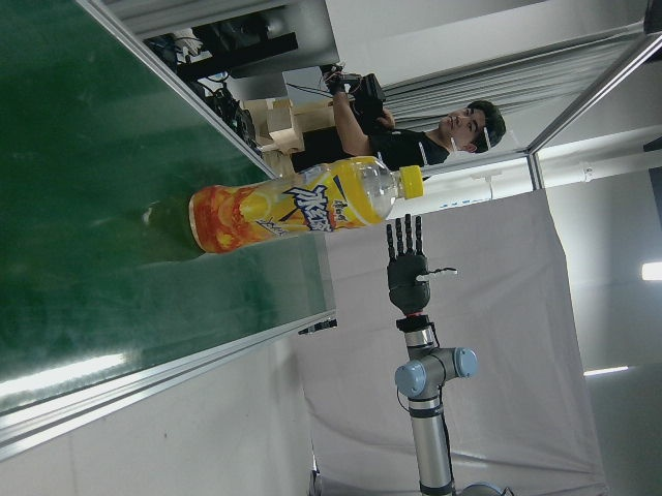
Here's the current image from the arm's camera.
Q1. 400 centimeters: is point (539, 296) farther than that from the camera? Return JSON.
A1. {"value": false}

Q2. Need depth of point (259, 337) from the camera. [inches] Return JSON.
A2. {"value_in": 23.9}

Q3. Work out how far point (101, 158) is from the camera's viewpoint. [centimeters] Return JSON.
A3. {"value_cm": 30.7}

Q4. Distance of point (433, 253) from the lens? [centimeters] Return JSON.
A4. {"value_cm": 165.6}

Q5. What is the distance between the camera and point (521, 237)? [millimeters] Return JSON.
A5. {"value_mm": 1611}

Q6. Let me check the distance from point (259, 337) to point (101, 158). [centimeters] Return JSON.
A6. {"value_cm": 35.1}

